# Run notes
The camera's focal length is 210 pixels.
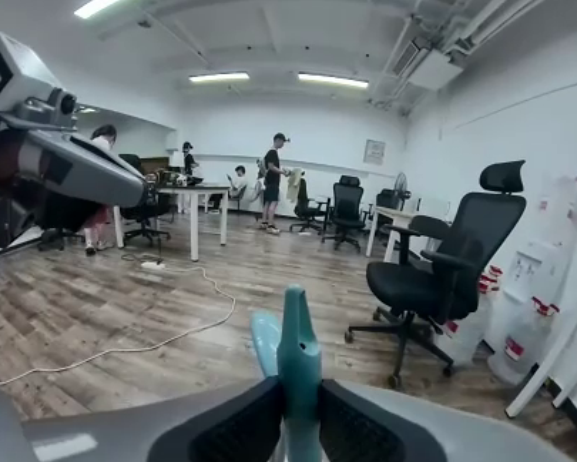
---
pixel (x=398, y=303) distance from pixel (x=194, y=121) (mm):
6170
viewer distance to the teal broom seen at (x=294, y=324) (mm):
91
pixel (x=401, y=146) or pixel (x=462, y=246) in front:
pixel (x=462, y=246)
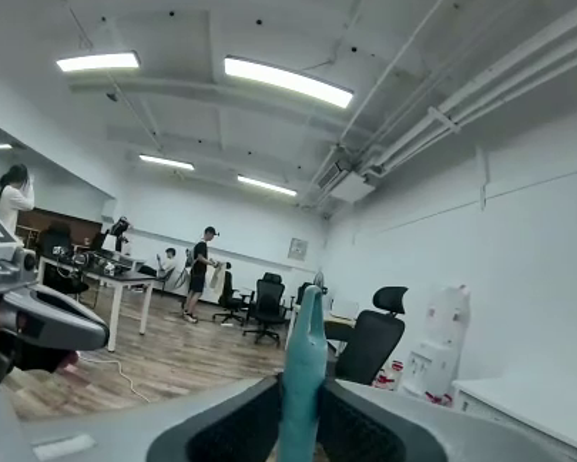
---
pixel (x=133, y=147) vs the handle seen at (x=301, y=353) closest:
handle seen at (x=301, y=353)
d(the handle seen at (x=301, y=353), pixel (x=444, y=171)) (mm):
2703
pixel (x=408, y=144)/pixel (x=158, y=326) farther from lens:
pixel (x=158, y=326)
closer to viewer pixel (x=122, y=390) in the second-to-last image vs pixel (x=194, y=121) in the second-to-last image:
pixel (x=122, y=390) in the second-to-last image
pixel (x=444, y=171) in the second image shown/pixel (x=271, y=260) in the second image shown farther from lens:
pixel (x=271, y=260) in the second image shown
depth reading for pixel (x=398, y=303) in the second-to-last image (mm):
817
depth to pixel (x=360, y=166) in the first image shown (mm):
4886
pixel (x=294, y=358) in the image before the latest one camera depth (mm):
87
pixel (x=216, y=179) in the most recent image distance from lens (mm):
5130
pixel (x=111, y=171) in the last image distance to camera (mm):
4477
